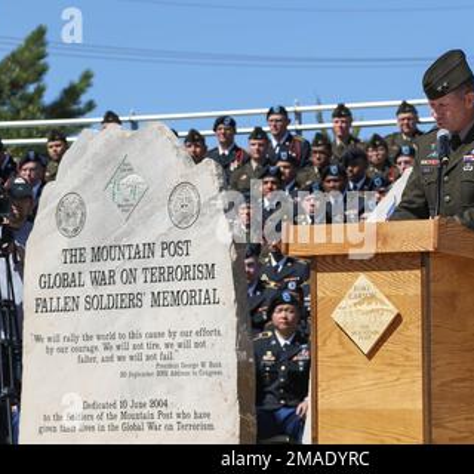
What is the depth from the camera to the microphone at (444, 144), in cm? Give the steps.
Edge pixels: (443, 129), (443, 163)
True size across the view ~ 13.7 cm
Size in pixels = 163 - 129 = 34 px
Focal length ~ 1400 px
Distance from the camera = focal length * true size / size in pixels = 1400 * 13.7 / 34 = 564.1 cm
